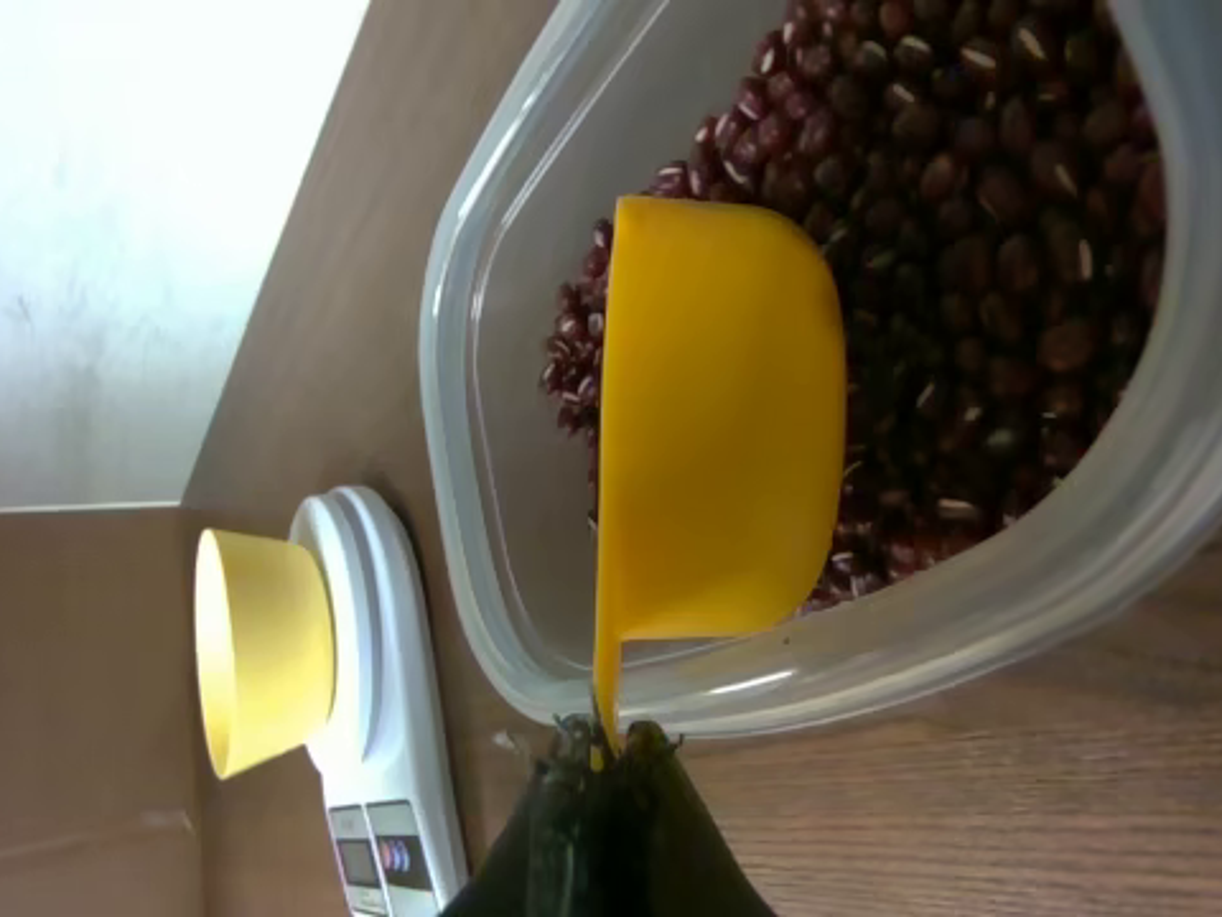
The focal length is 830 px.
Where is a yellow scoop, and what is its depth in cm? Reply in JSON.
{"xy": [721, 385], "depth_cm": 10.5}
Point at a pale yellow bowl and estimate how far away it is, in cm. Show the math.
Pixel: (263, 632)
Opposite edges: (256, 537), (272, 756)
Size in pixels = sqrt((272 - 256)^2 + (756 - 537)^2) = 220 px
Real size ≈ 10.1 cm
Distance from the camera = focal length * real size / size in pixels = 830 * 10.1 / 220 = 38.1 cm
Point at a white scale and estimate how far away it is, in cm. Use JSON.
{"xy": [378, 747], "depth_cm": 38.2}
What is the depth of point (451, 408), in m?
0.19
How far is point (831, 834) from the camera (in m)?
0.19
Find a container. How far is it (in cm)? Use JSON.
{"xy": [632, 67], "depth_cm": 14.8}
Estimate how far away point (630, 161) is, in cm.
16.8
